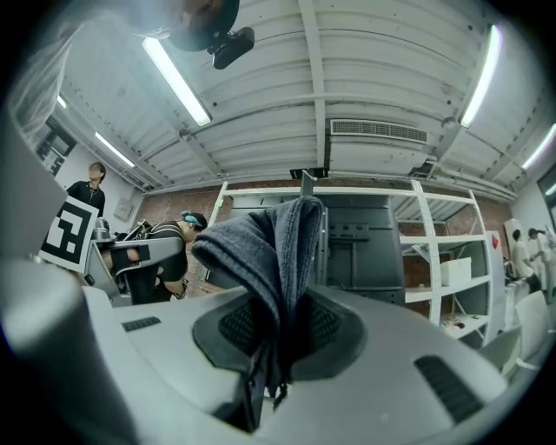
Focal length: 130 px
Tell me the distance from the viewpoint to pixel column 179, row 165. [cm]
257.6 cm.

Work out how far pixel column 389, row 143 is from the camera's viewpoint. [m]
1.170 m.

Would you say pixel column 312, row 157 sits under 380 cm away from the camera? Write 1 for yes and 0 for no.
1

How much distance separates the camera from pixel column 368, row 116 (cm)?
117.9 cm.

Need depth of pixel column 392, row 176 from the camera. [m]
1.532 m.

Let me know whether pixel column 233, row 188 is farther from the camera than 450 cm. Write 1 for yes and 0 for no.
0

